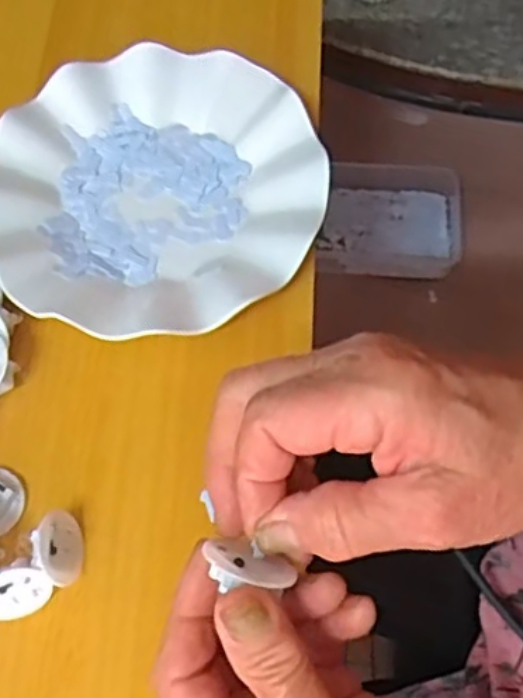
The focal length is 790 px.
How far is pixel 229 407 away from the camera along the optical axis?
0.276 m

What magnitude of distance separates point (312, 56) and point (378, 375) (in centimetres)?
32.8

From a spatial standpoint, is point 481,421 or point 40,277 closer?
point 481,421

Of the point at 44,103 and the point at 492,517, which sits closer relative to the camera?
the point at 492,517

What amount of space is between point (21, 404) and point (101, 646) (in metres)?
0.125

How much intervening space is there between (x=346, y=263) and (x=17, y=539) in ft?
2.389

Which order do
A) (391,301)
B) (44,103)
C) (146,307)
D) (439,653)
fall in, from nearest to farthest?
(146,307)
(44,103)
(439,653)
(391,301)

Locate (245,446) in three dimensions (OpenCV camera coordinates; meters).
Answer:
(-0.005, 0.032, 0.261)

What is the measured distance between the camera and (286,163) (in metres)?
0.443

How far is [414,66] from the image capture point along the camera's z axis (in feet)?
3.735

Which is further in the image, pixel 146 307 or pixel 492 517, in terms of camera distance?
pixel 146 307

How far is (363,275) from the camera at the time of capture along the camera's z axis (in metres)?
1.020

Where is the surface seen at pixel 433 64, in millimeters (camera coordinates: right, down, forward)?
(237, -395, 1128)

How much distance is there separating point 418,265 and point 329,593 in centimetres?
78.9

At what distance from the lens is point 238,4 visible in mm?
533

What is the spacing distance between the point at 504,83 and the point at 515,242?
8.98 inches

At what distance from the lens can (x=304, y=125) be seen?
1.460 feet

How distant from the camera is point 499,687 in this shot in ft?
1.265

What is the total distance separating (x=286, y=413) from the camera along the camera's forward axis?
251 millimetres

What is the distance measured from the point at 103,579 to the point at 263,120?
0.869 ft

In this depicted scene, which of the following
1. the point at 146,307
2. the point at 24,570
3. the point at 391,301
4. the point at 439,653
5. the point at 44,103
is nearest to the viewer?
the point at 24,570

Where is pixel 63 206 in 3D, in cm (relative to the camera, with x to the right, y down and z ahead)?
(-11.1, -8.0, 44.0)

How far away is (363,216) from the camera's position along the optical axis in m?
1.078
